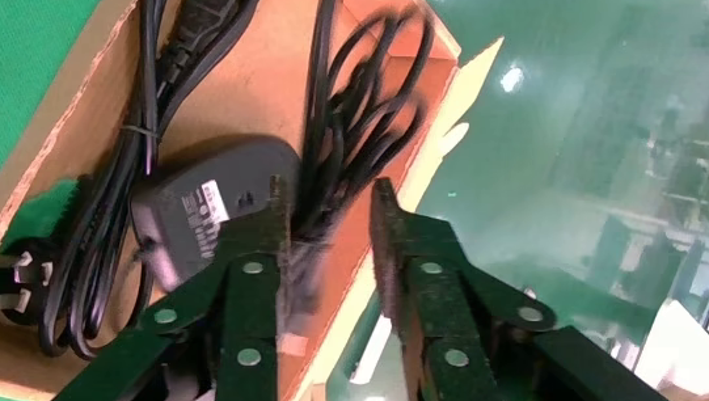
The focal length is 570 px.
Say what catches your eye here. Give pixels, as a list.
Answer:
- power adapter [212,209]
- power cord [168,60]

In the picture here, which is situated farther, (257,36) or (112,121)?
(257,36)

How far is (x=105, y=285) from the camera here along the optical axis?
243mm

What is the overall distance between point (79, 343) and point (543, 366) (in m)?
0.20

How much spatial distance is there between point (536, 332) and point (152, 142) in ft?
0.65

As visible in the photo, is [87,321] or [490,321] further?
[87,321]

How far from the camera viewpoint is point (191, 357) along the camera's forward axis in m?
0.10

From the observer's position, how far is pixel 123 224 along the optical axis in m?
0.25

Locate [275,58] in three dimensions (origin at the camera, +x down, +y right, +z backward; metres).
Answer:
(-0.076, -0.042, -0.301)

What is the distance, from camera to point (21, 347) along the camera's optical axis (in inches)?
8.73

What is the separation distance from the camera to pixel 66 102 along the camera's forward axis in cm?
20.1

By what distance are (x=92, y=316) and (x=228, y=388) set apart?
7.49 inches

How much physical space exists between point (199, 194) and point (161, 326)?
168 millimetres

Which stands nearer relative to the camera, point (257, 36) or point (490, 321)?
point (490, 321)

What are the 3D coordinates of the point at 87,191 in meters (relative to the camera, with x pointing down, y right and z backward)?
(-0.004, -0.121, -0.247)

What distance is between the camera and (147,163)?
248mm

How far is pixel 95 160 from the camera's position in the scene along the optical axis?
245mm

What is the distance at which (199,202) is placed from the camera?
256mm
